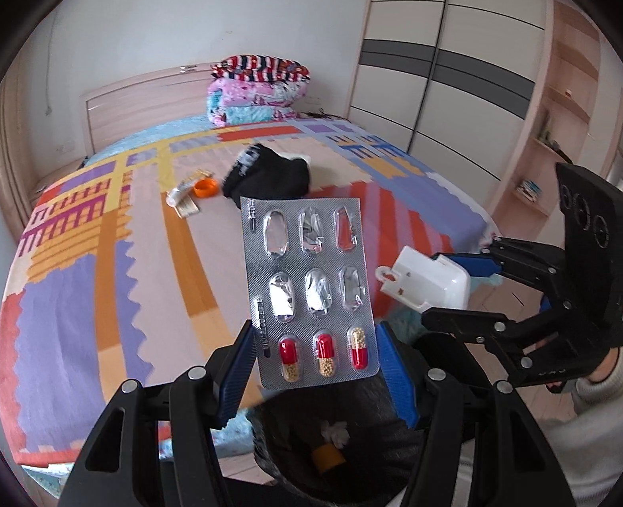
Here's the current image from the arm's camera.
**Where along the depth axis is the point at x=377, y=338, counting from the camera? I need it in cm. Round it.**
approx. 11 centimeters

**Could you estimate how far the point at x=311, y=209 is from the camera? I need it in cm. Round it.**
approx. 12 centimeters

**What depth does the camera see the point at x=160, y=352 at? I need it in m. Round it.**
approx. 0.14 meters

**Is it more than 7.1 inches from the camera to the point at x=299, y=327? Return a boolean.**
false

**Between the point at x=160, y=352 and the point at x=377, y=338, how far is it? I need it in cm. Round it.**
approx. 15 centimeters

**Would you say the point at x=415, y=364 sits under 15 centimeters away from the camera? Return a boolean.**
true

